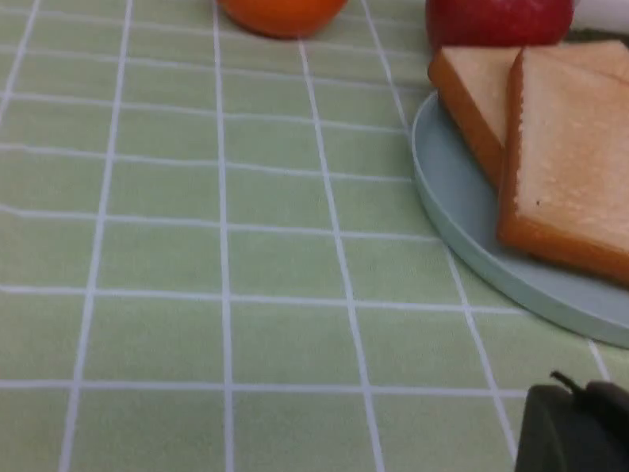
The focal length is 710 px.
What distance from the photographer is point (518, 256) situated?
0.971 ft

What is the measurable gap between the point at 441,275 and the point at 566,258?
0.047 m

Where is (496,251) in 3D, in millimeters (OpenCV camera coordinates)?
(74, 6, 296)

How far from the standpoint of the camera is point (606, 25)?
1.481ft

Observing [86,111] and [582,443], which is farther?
[86,111]

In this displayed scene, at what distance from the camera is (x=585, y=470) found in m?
0.091

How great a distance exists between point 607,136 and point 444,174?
69 mm

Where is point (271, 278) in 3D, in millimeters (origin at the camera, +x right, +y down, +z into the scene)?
(-16, 16, 266)

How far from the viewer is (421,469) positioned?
0.725 ft

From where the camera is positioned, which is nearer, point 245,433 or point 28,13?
point 245,433

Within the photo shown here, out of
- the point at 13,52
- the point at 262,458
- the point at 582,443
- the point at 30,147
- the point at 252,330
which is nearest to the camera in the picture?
the point at 582,443

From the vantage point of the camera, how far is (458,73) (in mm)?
324

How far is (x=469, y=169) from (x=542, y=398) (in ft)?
0.772

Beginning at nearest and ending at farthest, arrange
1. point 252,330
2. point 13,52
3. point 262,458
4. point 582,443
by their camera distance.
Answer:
point 582,443, point 262,458, point 252,330, point 13,52

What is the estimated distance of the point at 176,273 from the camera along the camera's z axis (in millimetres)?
257

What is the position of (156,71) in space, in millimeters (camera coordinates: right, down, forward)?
(-78, -81, 354)

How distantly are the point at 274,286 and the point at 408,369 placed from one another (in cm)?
5.7

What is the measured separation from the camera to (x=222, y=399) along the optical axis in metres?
0.222

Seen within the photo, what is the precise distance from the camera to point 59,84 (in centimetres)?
32.8

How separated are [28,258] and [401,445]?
0.463 ft

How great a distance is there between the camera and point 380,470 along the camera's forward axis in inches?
8.54

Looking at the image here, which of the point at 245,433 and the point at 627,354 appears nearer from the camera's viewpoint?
the point at 245,433

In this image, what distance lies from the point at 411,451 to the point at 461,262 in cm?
9.5
